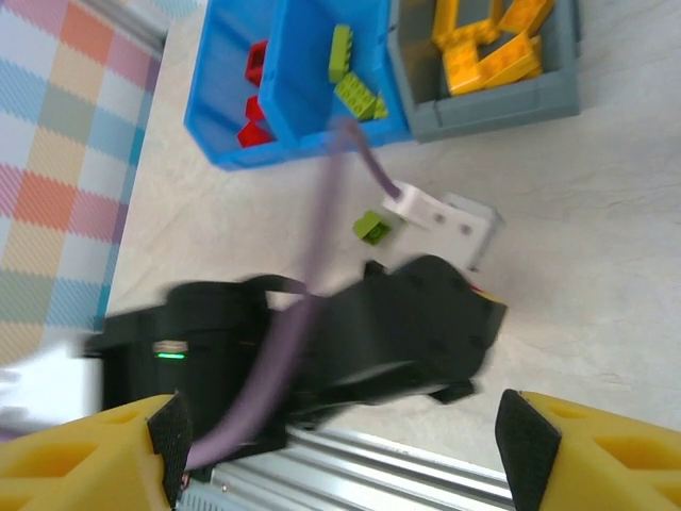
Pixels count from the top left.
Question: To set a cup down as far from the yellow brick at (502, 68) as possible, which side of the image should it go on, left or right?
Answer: Left

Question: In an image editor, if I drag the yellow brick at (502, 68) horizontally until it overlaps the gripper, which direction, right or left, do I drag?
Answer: Left

